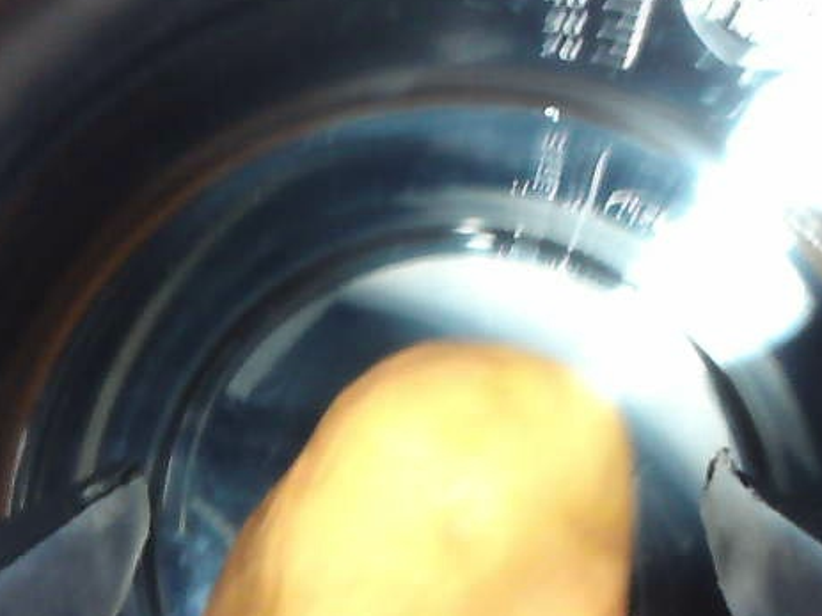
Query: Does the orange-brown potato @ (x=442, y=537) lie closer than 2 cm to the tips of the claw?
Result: nope
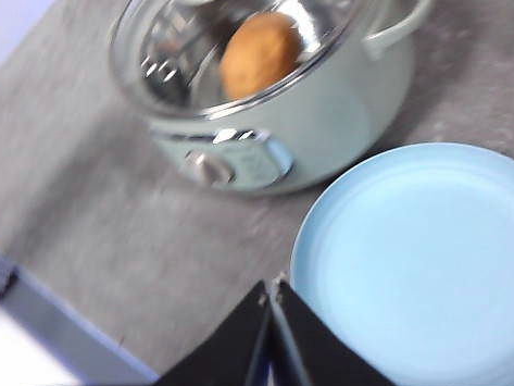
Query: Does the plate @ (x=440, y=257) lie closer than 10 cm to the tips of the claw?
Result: nope
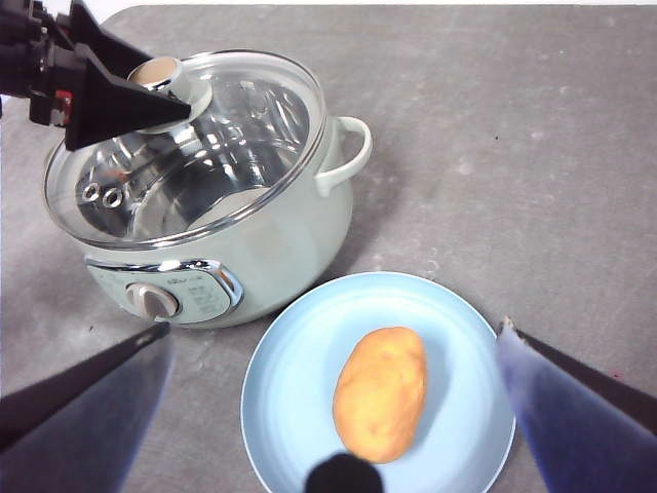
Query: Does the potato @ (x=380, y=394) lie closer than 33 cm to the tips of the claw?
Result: yep
